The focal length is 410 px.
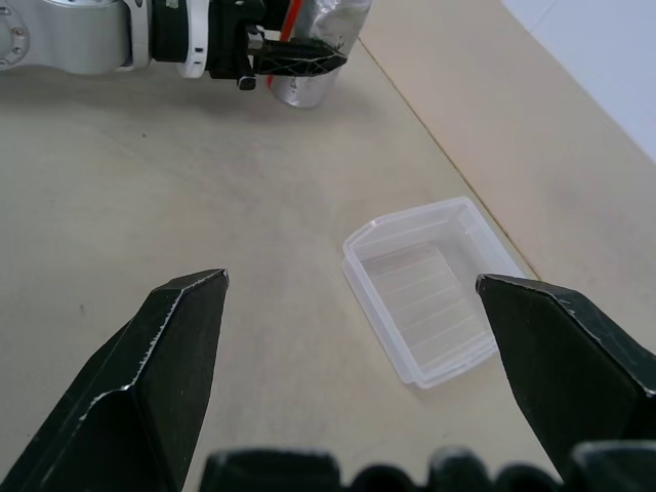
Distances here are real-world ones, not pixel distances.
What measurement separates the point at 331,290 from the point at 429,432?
10.2 cm

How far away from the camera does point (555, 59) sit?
0.67m

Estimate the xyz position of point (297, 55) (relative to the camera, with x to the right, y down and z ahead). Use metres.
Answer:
(-0.018, -0.133, 0.285)

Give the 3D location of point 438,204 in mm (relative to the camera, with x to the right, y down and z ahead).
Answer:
(80, -28, 281)

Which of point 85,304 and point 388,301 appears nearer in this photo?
point 85,304

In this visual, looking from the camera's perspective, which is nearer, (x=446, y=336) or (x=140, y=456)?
(x=140, y=456)

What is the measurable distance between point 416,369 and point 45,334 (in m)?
0.20

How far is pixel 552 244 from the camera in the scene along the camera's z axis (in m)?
0.39

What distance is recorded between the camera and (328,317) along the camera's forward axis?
0.25 metres

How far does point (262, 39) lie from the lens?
26.4 centimetres

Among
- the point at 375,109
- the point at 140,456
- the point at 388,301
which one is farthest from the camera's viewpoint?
the point at 375,109

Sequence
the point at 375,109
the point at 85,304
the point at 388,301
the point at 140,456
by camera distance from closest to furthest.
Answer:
the point at 140,456, the point at 85,304, the point at 388,301, the point at 375,109

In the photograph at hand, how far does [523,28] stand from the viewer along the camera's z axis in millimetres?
697

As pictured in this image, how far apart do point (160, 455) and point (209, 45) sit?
0.850ft

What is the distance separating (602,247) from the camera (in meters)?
0.42

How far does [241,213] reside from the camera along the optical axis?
26.7 centimetres

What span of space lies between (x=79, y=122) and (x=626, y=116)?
71.5cm

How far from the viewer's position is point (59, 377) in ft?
0.59

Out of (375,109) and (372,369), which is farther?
(375,109)

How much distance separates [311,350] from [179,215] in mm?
114

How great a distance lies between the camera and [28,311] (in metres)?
0.19

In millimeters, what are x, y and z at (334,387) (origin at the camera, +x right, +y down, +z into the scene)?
(7, 81, 229)

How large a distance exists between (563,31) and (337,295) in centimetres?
65.5
